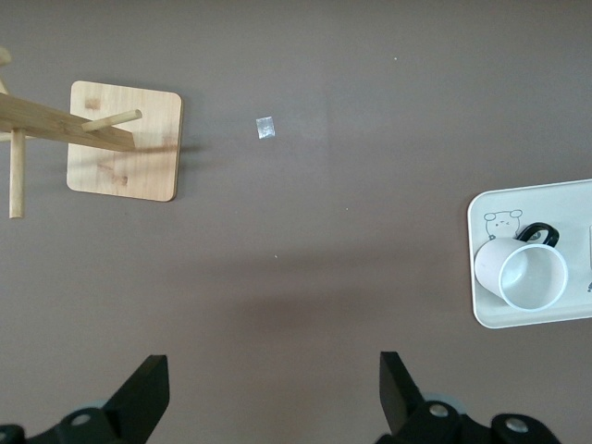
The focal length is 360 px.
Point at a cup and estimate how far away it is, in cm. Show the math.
Location: (524, 273)
Endpoints: (511, 238), (539, 310)
Span in pixels = √((539 - 511)² + (310 - 238)²) = 77 px
Actual span ≈ 10.6 cm
Distance = focal length · actual span / span in pixels = 360 · 10.6 / 77 = 49.6 cm
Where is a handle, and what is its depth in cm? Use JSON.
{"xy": [535, 227], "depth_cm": 53.2}
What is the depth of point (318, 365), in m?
0.579
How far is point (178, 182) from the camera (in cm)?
54.3
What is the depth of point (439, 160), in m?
0.542
